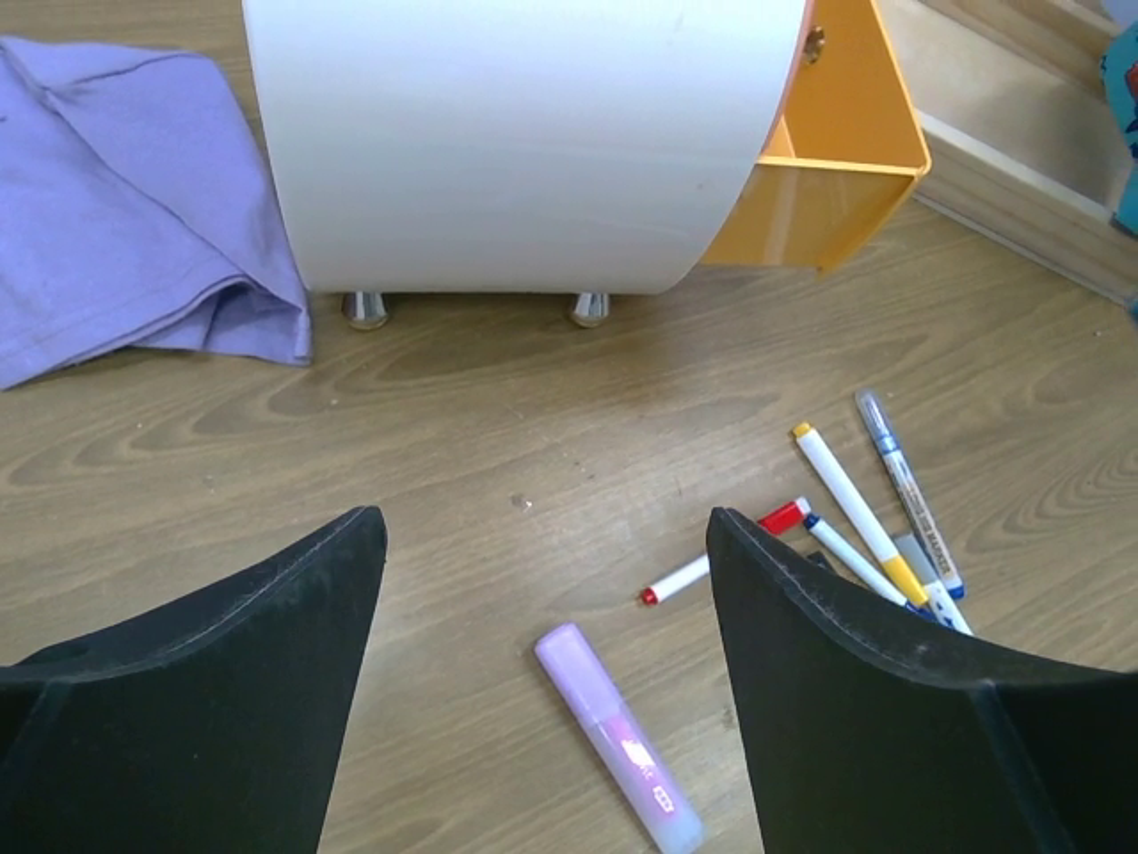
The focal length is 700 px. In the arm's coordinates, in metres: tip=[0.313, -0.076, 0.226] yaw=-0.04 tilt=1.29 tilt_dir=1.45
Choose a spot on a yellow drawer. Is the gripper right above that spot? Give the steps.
Yellow drawer: pixel (785, 217)
Where the gripper would land: (459, 641)
Error right in the picture ≈ 0.112 m
Error up in the picture ≈ 0.155 m
Picture right, in the arm's axes = (cos(yaw), sin(yaw)) = (cos(-0.04), sin(-0.04)) = (0.999, -0.040)
Picture up, in the arm's axes = (-sin(yaw), cos(yaw)) = (0.040, 0.999)
Move = error right · picture right + error up · picture up = 0.112 · (0.999, -0.040) + 0.155 · (0.040, 0.999) = (0.118, 0.150) m
Goal = tip + move = (0.313, -0.076) + (0.118, 0.150) = (0.431, 0.074) m
Length of the move = √(0.118² + 0.150²) = 0.191 m
Lined up (within 0.02 m)? 0.191 ≥ 0.02, so no
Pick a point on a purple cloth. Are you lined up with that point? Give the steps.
Purple cloth: pixel (144, 239)
Where the gripper would land: (459, 641)
Error right in the picture ≈ -0.164 m
Error up in the picture ≈ 0.177 m
Picture right, in the arm's axes = (cos(yaw), sin(yaw)) = (cos(-0.04), sin(-0.04)) = (0.999, -0.040)
Picture up, in the arm's axes = (-sin(yaw), cos(yaw)) = (0.040, 0.999)
Move = error right · picture right + error up · picture up = -0.164 · (0.999, -0.040) + 0.177 · (0.040, 0.999) = (-0.157, 0.183) m
Goal = tip + move = (0.313, -0.076) + (-0.157, 0.183) = (0.156, 0.107) m
Length of the move = √((-0.157)² + 0.183²) = 0.241 m
Lined up (within 0.02 m)? 0.241 ≥ 0.02, so no
